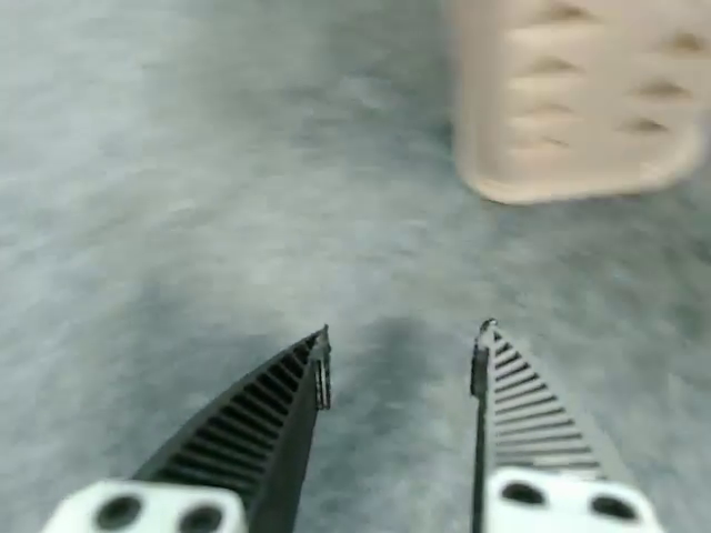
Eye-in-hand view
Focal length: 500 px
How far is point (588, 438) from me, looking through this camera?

About 8.6 cm from the camera.

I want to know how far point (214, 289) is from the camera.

Looks like 19.0 cm.

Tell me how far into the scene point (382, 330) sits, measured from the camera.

Roughly 16.5 cm from the viewpoint.

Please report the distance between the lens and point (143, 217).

21.3 cm.

